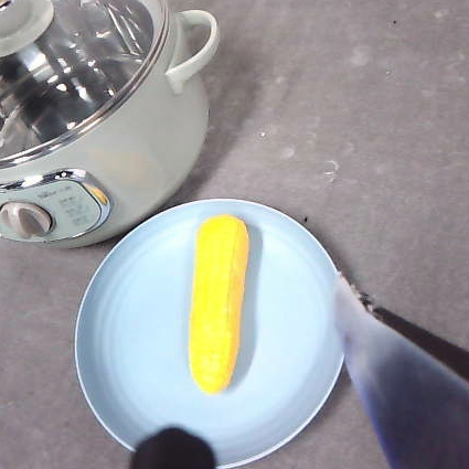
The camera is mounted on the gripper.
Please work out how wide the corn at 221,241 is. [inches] 1.3
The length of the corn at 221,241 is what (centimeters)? 12.9
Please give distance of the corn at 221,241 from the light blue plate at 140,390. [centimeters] 12.2
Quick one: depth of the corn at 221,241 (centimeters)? 36.9
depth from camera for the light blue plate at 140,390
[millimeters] 359
